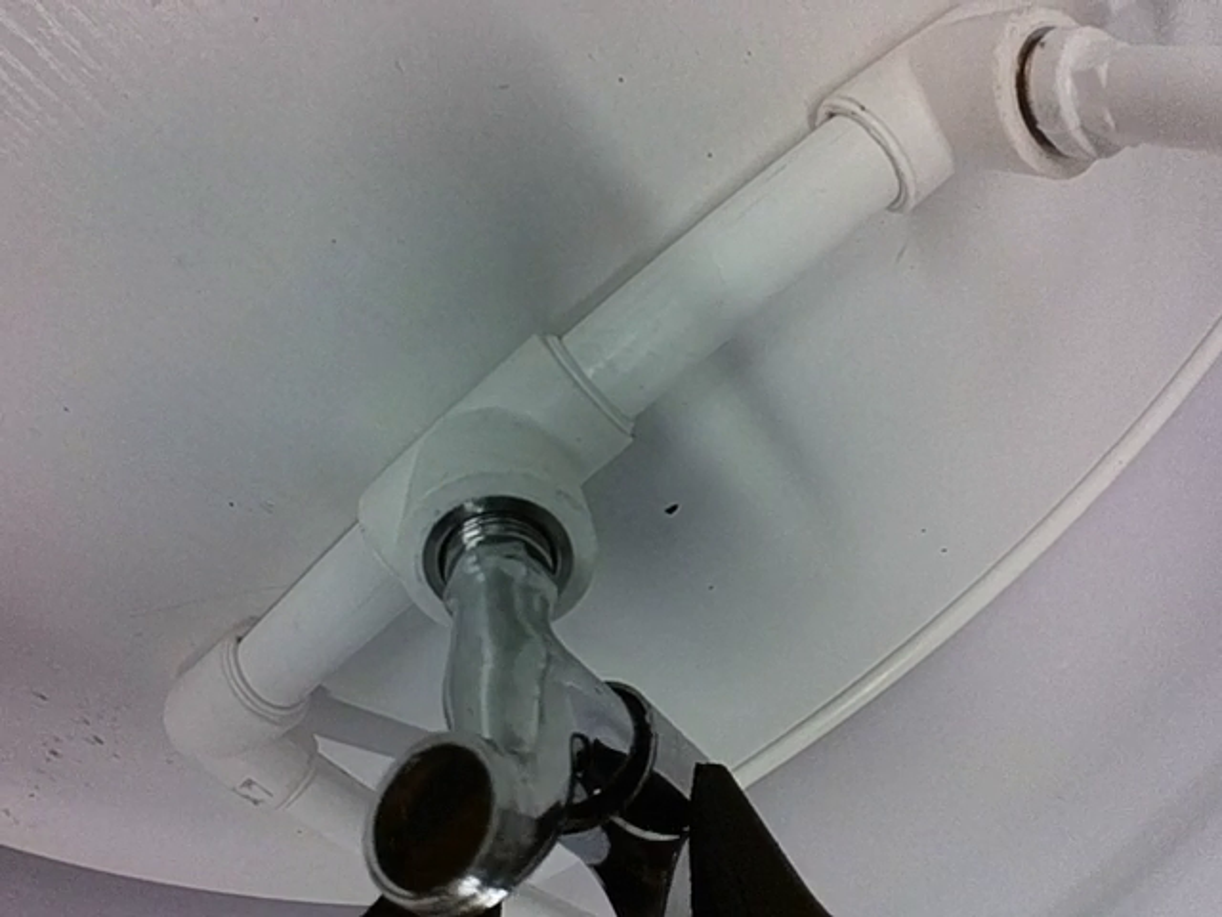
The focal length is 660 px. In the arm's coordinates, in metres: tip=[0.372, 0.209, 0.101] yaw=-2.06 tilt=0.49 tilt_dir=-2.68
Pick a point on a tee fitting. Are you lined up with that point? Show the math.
Tee fitting: at (487, 478)
Spot straight below the gripper: (611, 789)
Error right in the picture ≈ 0.000 m
Error up in the picture ≈ 0.021 m
Picture right, in the arm's axes = (cos(yaw), sin(yaw)) = (cos(-2.06), sin(-2.06)) = (-0.470, -0.883)
Picture up, in the arm's axes = (-sin(yaw), cos(yaw)) = (0.883, -0.470)
Move = error right × picture right + error up × picture up = 0.000 × (-0.470, -0.883) + 0.021 × (0.883, -0.470) = (0.019, -0.010) m
New position = tip + move = (0.372, 0.209) + (0.019, -0.010) = (0.391, 0.199) m
Distance to move = √(0.019² + (-0.010)²) = 0.021 m
Lined up (within 0.02 m)? 0.021 ≥ 0.02, so no
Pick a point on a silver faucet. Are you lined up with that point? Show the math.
Silver faucet: at (487, 709)
Spot straight below the gripper: (611, 789)
Error right in the picture ≈ -0.013 m
Error up in the picture ≈ 0.022 m
Picture right, in the arm's axes = (cos(yaw), sin(yaw)) = (cos(-2.06), sin(-2.06)) = (-0.470, -0.883)
Picture up, in the arm's axes = (-sin(yaw), cos(yaw)) = (0.883, -0.470)
Move = error right × picture right + error up × picture up = -0.013 × (-0.470, -0.883) + 0.022 × (0.883, -0.470) = (0.026, 0.001) m
New position = tip + move = (0.372, 0.209) + (0.026, 0.001) = (0.398, 0.210) m
Distance to move = √(0.026² + 0.001²) = 0.026 m
Lined up (within 0.02 m)? 0.026 ≥ 0.02, so no
